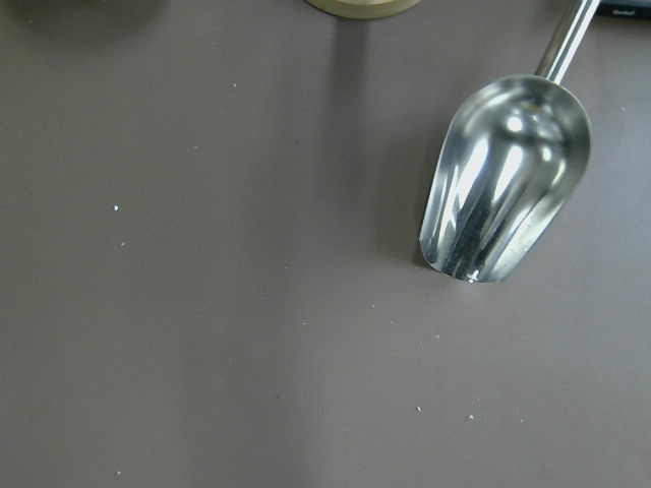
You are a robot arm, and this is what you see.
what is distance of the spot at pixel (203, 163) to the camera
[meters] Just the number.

0.361

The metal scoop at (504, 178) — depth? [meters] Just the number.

0.336

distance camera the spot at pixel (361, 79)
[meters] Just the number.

0.365

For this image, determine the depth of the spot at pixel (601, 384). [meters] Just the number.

0.354

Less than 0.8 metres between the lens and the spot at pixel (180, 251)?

Yes.

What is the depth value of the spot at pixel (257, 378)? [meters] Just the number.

0.353

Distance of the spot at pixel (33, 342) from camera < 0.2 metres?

No.

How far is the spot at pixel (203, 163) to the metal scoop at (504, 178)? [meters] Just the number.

0.223

